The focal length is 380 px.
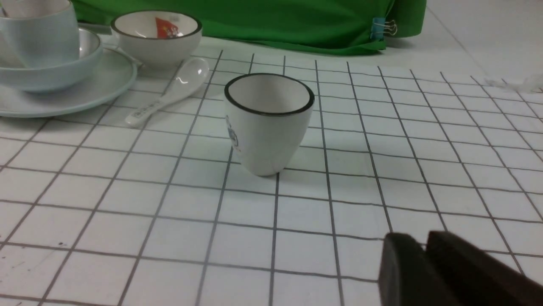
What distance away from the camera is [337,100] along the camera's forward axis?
1.595 ft

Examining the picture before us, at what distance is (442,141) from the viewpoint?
0.431 metres

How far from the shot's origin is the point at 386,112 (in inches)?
18.60

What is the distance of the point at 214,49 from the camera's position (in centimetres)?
58.1

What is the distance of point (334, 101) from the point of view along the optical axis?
19.03 inches

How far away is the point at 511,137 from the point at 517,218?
5.81 inches

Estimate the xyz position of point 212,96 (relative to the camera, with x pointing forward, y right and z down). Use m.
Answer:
(0.466, -0.081, -0.077)

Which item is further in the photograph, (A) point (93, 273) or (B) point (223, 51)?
(B) point (223, 51)

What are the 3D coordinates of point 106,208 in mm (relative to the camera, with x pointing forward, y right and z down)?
(308, -138, 38)

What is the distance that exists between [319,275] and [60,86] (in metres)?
0.327

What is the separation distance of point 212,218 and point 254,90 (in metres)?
0.121

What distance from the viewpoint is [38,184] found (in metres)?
0.321

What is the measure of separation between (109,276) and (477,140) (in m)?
0.396

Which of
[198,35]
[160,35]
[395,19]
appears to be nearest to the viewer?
[198,35]

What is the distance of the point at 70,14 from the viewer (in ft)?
1.306

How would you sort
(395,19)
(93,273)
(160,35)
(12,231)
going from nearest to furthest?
(93,273) < (12,231) < (160,35) < (395,19)

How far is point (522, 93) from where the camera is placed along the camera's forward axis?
1.807ft

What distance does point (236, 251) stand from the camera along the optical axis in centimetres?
28.5

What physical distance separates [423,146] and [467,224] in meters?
0.114

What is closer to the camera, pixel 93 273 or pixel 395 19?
pixel 93 273

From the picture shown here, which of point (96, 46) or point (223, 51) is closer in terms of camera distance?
point (96, 46)

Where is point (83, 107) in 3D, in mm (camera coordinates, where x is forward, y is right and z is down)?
(388, -196, -53)

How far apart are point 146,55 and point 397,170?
0.324 m
